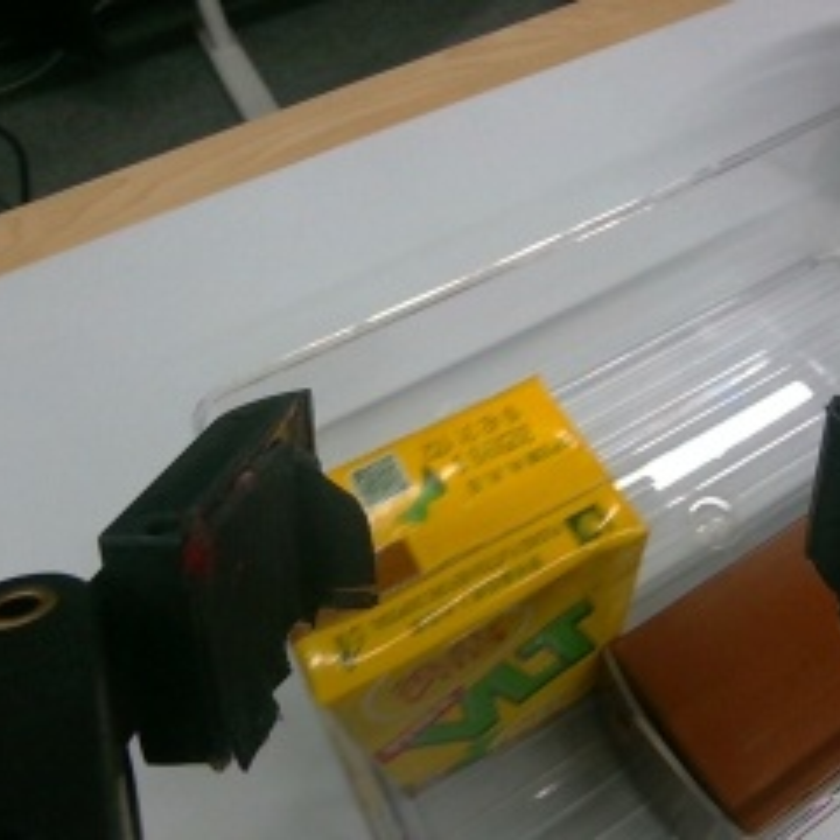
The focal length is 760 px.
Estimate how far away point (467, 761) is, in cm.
19.6
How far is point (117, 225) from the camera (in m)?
0.392
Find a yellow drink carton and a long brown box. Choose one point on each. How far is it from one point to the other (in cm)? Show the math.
Yellow drink carton: at (442, 670), depth ~ 13.5 cm
Long brown box: at (761, 691), depth ~ 16.7 cm
Gap in the image plane ~ 6.9 cm
Depth gap = 16.7 - 13.5 = 3.2 cm
Distance = sqrt(gap in the image plane**2 + depth gap**2) = sqrt(6.9**2 + 3.2**2) = 7.6 cm
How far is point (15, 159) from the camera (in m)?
1.461
